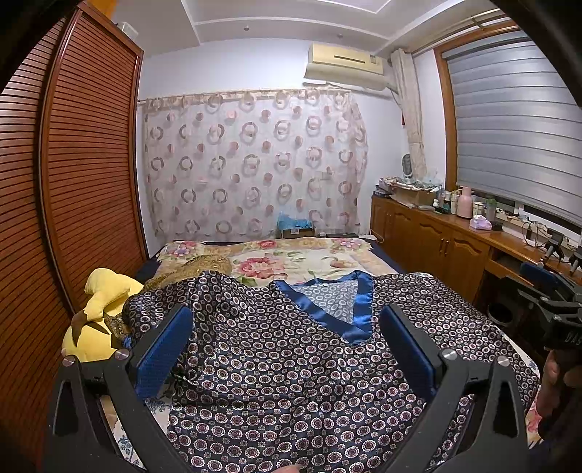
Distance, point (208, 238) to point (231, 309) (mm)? 1937
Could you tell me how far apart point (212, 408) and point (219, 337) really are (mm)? 114
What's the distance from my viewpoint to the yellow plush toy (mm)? 416
